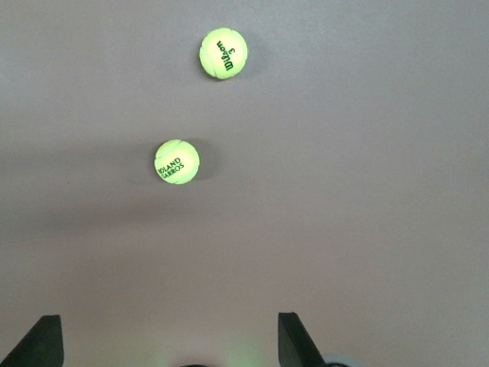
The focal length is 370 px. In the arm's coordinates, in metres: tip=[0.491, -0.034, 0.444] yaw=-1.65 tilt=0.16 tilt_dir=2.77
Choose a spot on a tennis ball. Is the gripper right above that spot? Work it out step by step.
Tennis ball: at (223, 54)
Going straight down, the gripper lands at: (197, 154)
Gap right in the picture ≈ 0.037 m
Gap up in the picture ≈ 0.142 m
Picture right, in the arm's axes = (cos(yaw), sin(yaw)) = (cos(-1.65), sin(-1.65)) = (-0.079, -0.997)
Picture up, in the arm's axes = (-sin(yaw), cos(yaw)) = (0.997, -0.079)
Move = gap right · picture right + gap up · picture up = 0.037 · (-0.079, -0.997) + 0.142 · (0.997, -0.079) = (0.139, -0.048) m
Target = tip + move = (0.491, -0.034) + (0.139, -0.048) = (0.630, -0.082) m
Distance to move = √(0.139² + (-0.048)²) = 0.147 m
Lined up (within 0.02 m)? 0.147 ≥ 0.02, so no
